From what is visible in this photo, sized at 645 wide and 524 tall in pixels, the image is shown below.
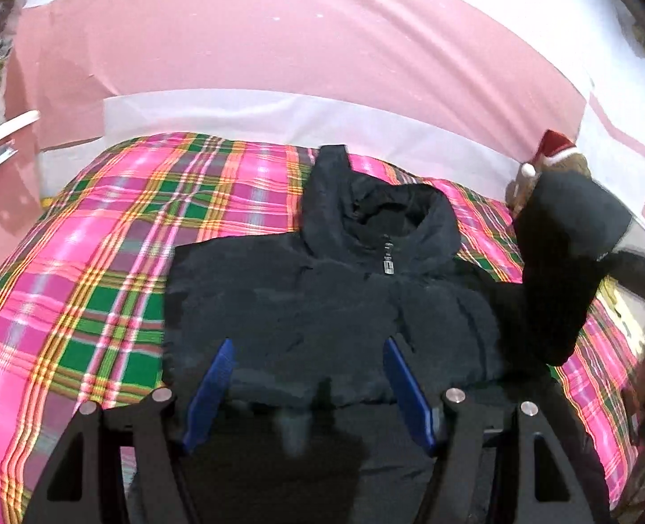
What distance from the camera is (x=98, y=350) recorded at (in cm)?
18.3

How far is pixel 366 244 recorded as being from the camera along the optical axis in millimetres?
349

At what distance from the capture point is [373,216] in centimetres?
37.3

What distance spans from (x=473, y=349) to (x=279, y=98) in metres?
0.70

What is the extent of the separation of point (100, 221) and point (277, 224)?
0.937 ft

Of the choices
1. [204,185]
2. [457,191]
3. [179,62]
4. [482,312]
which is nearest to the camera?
[482,312]

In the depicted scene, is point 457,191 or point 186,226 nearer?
point 186,226

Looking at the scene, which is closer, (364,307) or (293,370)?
(293,370)

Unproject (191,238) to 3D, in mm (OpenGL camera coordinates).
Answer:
(-181, 33, -349)

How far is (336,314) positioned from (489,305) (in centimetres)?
20.8

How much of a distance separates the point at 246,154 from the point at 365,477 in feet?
2.06

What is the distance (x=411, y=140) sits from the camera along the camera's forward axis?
0.73 meters

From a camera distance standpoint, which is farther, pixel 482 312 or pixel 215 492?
pixel 482 312

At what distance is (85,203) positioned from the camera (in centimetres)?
33.1

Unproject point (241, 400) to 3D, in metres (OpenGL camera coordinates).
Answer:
(-0.056, -0.098, -0.170)

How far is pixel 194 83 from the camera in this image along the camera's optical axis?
21.88 inches

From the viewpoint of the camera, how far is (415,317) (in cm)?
26.2

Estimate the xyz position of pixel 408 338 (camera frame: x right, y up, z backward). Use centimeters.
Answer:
(8.0, -7.1, -24.0)

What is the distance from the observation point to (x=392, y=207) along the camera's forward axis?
0.38 metres

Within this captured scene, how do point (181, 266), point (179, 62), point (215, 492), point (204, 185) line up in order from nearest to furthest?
point (215, 492), point (181, 266), point (204, 185), point (179, 62)

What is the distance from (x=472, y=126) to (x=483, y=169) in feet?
0.55

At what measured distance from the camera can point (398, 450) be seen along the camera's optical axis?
16.6 cm

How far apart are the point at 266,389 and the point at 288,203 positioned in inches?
14.28
